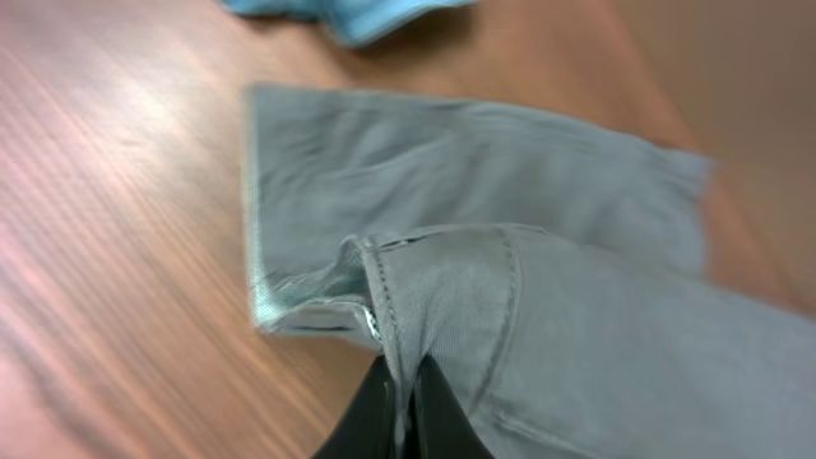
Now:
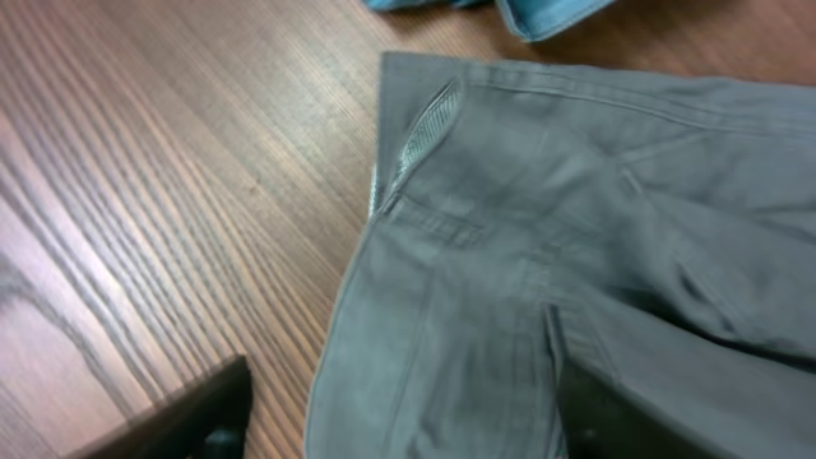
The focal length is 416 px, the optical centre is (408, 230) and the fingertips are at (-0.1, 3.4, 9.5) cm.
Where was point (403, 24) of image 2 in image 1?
[258, 26]
